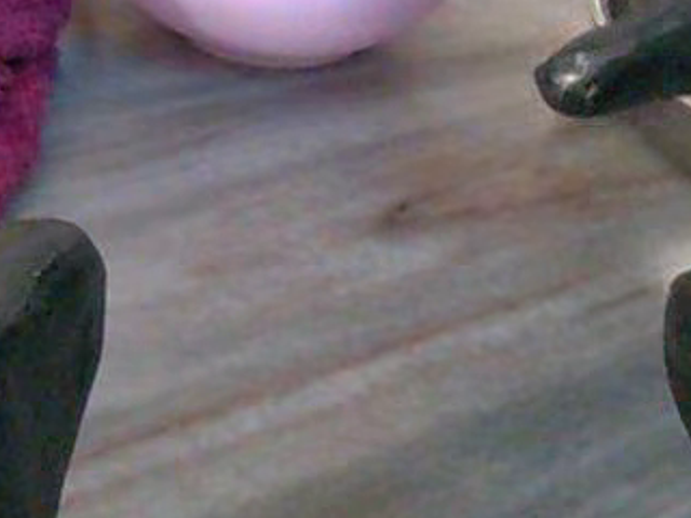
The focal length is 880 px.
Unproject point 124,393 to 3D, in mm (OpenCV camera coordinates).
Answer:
(-41, 25, 162)

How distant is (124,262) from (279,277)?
3.4cm

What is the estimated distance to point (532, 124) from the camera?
0.835ft

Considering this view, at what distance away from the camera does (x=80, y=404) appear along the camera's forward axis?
0.092 meters

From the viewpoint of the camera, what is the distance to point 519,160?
23.8 cm

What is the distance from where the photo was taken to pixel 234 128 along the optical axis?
23.3 centimetres

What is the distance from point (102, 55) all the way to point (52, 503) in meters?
0.194

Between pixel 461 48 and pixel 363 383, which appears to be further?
pixel 461 48

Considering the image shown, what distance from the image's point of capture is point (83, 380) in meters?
0.093

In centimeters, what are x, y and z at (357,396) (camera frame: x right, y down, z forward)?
(0.2, 2.6, 16.8)

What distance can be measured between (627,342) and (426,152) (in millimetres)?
76

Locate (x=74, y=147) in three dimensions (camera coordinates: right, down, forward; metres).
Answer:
(-0.068, -0.028, 0.217)

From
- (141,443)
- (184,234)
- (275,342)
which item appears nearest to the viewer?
(141,443)

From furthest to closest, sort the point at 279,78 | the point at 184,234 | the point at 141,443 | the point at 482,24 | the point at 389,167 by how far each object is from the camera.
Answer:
the point at 482,24 > the point at 279,78 > the point at 389,167 > the point at 184,234 > the point at 141,443

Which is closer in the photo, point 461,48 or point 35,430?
point 35,430

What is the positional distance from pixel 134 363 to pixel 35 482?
89 mm

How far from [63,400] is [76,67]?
0.182m

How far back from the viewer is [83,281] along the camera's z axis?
0.294 feet

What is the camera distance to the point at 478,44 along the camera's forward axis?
290 mm

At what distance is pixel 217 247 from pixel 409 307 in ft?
0.147

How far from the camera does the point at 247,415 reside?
16.2 centimetres

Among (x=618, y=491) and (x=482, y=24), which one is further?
(x=482, y=24)

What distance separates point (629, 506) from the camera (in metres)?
0.157
